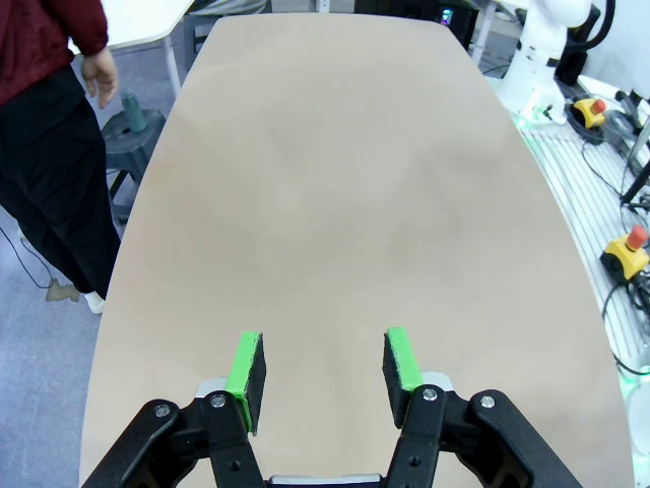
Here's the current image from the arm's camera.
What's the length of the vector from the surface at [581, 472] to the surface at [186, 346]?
439 millimetres.
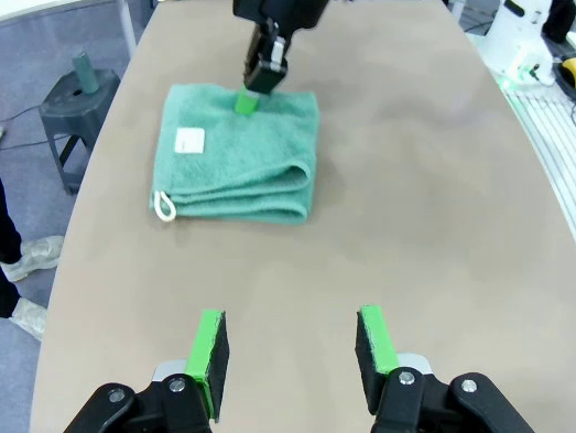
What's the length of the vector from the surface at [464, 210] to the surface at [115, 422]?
426 millimetres.
